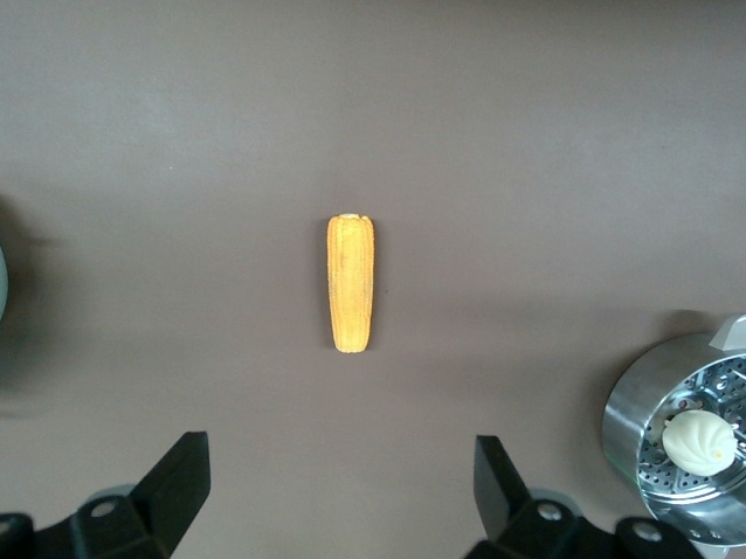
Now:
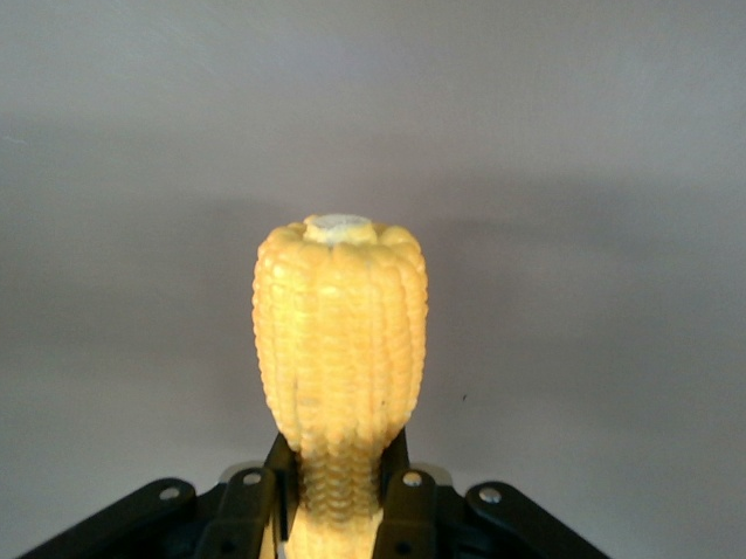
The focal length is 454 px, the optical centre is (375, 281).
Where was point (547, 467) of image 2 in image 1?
[435, 332]
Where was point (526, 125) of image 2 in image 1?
[399, 153]
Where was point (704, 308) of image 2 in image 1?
[496, 235]
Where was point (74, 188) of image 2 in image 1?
[194, 189]
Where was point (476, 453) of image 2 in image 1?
[396, 325]
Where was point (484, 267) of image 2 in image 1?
[388, 219]
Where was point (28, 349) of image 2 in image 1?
[159, 275]
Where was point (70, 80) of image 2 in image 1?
[198, 141]
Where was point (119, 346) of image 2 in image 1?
[207, 271]
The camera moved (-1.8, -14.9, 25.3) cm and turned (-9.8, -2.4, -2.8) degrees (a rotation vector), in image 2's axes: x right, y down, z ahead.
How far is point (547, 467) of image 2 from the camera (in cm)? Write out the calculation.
In image 1: (435, 332)
Lens distortion: small
Without the rotation = (435, 332) rotated by (9.8, 2.4, 2.8) degrees = (453, 258)
Parallax in y = 258 - 467 = -209 px
Pixels from centre = 258 - 281 = -23 px
Depth = (focal length * move down - pixels from centre * move ahead) / parallax = (454 * (-14.9) - (-23) * 25.3) / (-209) = (-6764.6 - (-581.9)) / (-209) = -6182.7 / (-209) = 29.6 cm
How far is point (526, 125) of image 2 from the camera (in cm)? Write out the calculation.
In image 1: (399, 153)
Lens distortion: small
Without the rotation = (399, 153) rotated by (9.8, 2.4, 2.8) degrees = (429, 65)
Parallax in x = 429 - 526 = -97 px
Pixels from centre = 429 - 375 = 54 px
Depth = (focal length * move right - pixels from centre * move ahead) / parallax = (454 * (-1.8) - 54 * 25.3) / (-97) = (-817.2 - 1366.2) / (-97) = -2183.4 / (-97) = 22.5 cm
